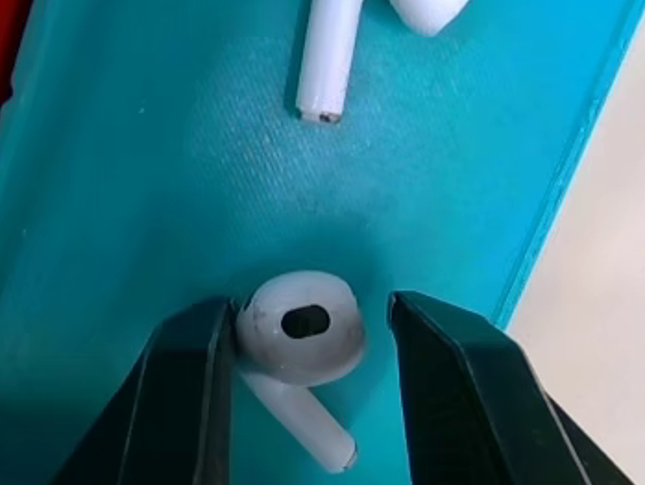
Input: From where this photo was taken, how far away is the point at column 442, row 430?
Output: 7.8 cm.
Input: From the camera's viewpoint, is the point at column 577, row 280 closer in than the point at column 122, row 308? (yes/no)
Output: No.
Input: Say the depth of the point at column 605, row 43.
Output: 11.8 cm.
